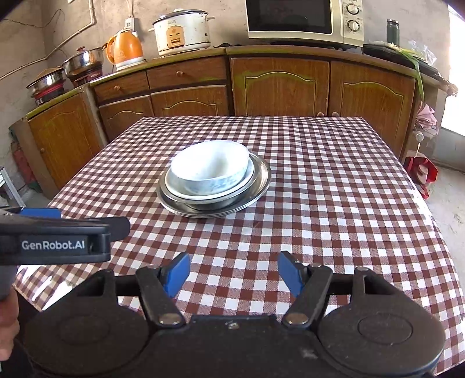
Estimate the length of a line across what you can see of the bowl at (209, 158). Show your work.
Physical size ≈ 12.8 cm
Edges: (174, 176), (248, 158)
Size in the image = √((248 - 174)² + (176 - 158)²) = 76 px
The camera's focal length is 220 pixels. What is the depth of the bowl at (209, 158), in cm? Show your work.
Depth = focal length × physical size / size in the image = 220 × 12.8 / 76 = 37.1 cm
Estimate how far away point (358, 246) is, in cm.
28.3
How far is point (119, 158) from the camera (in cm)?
56.6
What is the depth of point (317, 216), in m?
0.338
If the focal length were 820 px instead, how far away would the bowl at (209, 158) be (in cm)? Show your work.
Depth = focal length × physical size / size in the image = 820 × 12.8 / 76 = 138.1 cm
